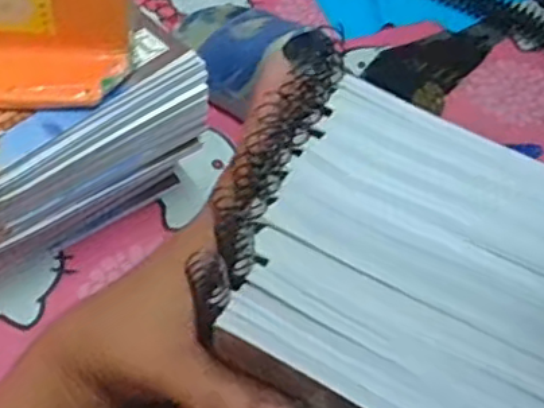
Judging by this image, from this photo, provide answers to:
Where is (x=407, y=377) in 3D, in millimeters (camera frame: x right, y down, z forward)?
(38, 51, 246)

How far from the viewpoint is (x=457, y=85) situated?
0.600 meters

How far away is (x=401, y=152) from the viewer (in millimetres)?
298

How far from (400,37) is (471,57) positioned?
5.6 cm

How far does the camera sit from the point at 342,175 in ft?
0.945

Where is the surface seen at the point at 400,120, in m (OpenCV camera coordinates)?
(0.048, -0.033, 0.307)

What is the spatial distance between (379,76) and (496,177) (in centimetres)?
31.4

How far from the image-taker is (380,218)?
278 mm

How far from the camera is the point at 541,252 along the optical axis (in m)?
0.278

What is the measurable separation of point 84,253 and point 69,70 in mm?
133

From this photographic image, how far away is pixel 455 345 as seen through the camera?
0.254 meters

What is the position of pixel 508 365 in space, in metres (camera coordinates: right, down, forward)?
(0.069, 0.047, 0.253)

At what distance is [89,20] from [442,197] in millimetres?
211

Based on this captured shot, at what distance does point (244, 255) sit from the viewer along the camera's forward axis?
258mm

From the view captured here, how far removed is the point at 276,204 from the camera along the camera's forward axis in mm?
274

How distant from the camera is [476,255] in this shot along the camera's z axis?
0.900ft
